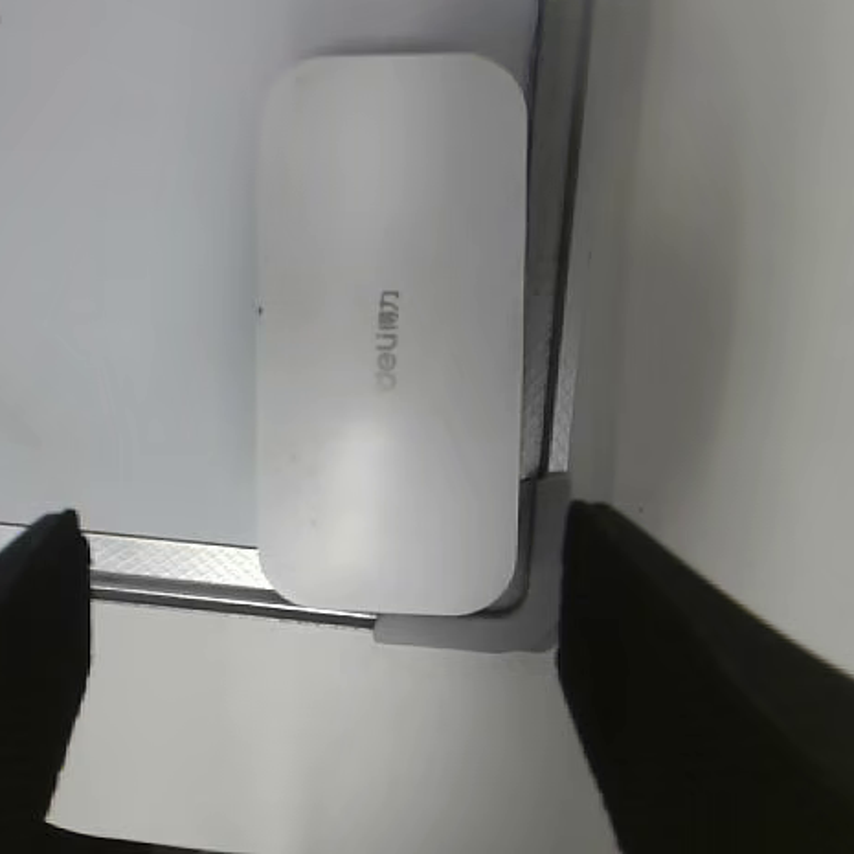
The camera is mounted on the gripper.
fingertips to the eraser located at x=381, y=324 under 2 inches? no
